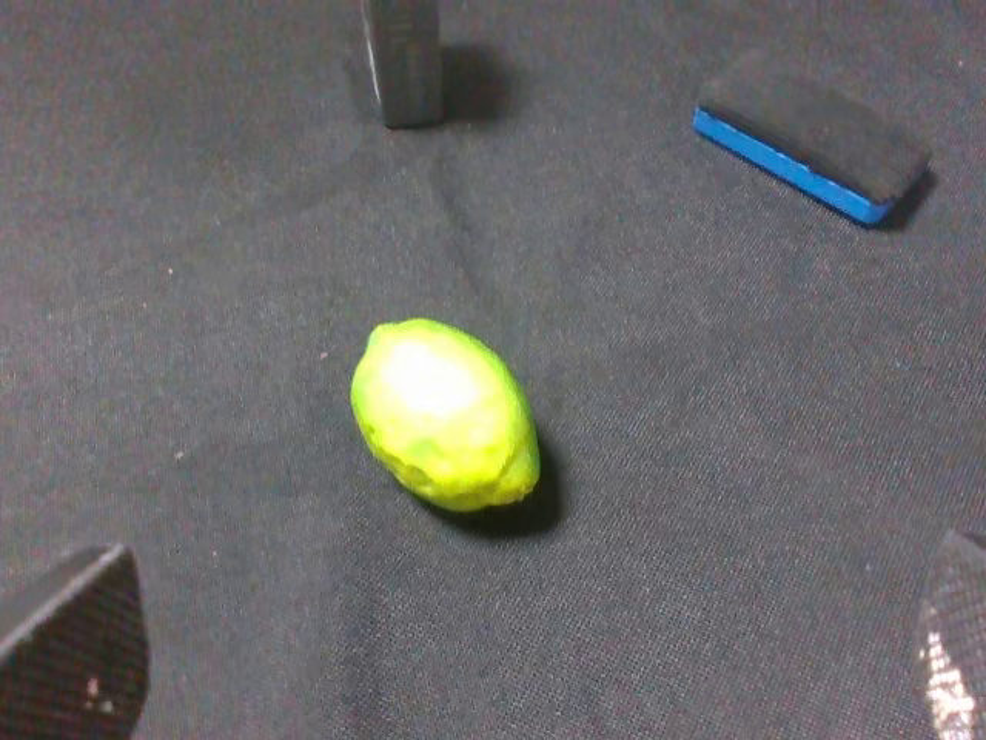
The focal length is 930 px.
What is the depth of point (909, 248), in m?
0.465
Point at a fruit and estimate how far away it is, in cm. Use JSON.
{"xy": [439, 407], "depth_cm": 34.5}
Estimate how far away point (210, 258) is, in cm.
45.8
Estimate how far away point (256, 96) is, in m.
0.519
